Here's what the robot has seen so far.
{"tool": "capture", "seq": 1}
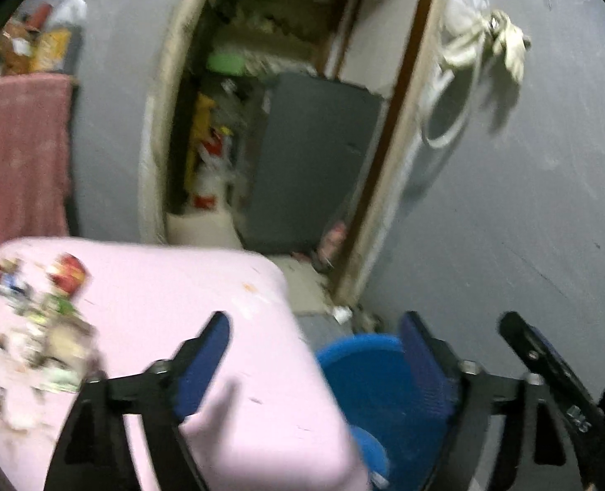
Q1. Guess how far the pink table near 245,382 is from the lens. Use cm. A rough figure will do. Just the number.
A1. 17

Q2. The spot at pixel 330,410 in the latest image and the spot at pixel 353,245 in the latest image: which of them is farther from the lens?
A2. spot at pixel 353,245 in the latest image

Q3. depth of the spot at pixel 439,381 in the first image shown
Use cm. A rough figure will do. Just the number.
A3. 7

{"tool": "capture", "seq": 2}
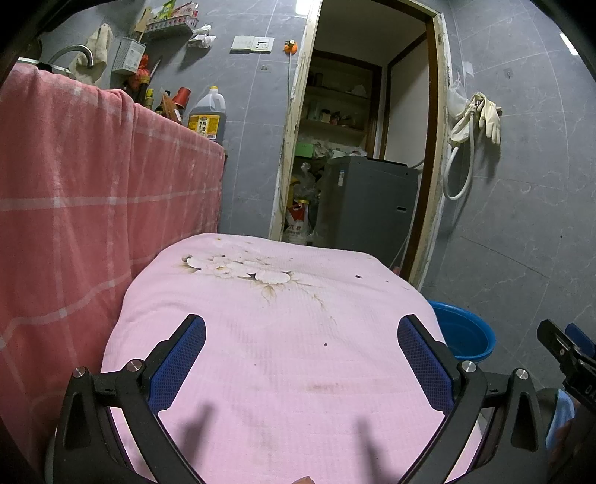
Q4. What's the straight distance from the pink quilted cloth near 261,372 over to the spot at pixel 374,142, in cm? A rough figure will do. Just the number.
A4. 220

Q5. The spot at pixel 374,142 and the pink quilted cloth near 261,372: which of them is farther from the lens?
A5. spot at pixel 374,142

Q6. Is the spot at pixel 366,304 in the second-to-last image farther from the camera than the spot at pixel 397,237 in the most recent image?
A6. No

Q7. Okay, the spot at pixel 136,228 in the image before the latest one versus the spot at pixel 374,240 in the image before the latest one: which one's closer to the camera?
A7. spot at pixel 136,228 in the image before the latest one

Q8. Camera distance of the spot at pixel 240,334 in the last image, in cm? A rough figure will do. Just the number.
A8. 21

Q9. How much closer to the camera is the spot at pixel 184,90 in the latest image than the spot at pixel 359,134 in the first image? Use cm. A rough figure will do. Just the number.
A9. 40

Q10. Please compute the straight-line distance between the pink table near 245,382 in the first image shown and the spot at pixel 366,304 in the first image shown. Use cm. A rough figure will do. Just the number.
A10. 94

